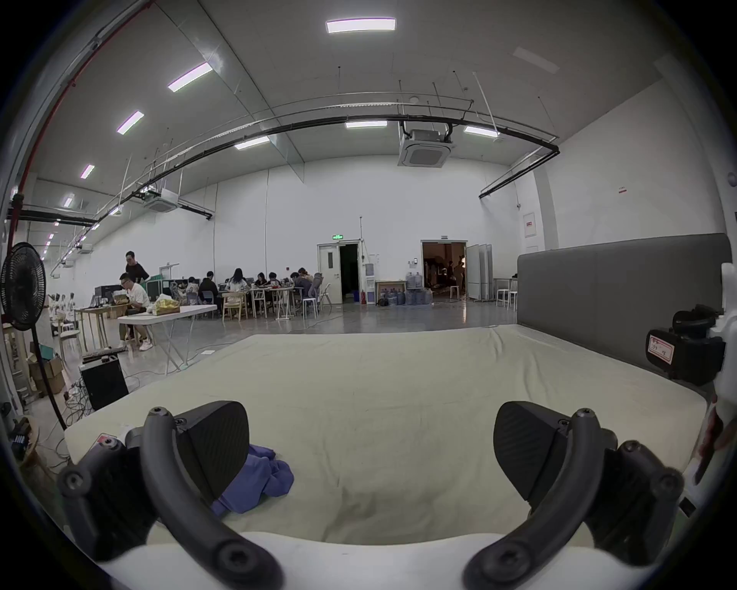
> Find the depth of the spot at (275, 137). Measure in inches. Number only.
178.9
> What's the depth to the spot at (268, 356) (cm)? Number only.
101.6
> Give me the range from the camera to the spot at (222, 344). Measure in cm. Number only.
276.3
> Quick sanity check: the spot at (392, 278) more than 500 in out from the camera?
no
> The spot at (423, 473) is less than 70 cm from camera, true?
yes
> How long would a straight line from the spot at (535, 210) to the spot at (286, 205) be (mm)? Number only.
8872
